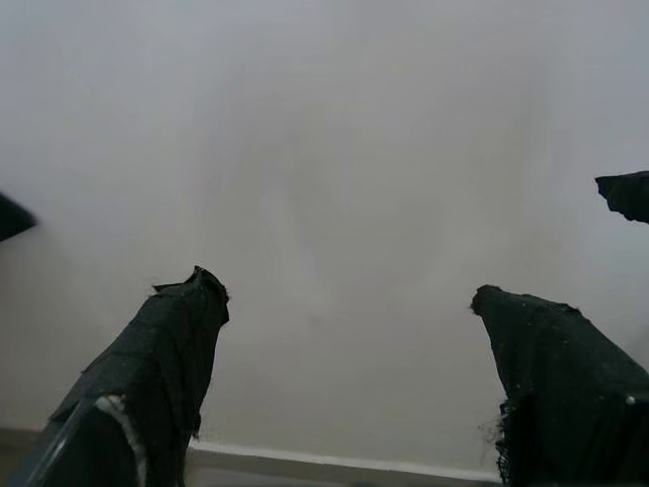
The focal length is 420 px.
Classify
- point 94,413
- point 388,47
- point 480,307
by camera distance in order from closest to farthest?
point 94,413 → point 480,307 → point 388,47

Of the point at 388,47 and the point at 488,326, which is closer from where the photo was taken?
the point at 488,326

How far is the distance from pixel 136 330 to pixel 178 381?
12 mm

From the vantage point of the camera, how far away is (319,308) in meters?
0.580

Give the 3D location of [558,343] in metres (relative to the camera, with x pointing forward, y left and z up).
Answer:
(0.072, -0.041, -0.018)

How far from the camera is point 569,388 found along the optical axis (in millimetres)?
68

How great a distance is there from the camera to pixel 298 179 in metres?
0.476

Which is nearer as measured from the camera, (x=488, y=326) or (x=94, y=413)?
(x=94, y=413)

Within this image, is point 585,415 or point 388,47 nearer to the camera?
point 585,415

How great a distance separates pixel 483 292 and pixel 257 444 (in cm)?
82.7

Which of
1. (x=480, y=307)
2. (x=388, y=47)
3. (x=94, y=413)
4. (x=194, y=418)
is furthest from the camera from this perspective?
(x=388, y=47)

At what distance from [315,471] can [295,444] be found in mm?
86

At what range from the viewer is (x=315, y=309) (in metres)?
0.582

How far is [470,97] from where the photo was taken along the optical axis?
1.315ft

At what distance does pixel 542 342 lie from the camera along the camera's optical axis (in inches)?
3.01

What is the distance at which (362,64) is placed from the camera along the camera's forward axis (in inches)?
15.69

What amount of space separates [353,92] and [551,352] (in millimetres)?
381

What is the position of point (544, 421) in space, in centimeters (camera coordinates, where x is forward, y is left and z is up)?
(7.3, -3.9, -3.2)

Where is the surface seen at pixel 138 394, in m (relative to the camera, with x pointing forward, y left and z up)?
(0.061, 0.028, -0.022)

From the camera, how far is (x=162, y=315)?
7.7 cm

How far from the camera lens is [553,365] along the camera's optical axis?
0.238ft

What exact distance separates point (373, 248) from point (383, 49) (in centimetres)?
22.6

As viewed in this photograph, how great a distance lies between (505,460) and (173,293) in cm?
7.3
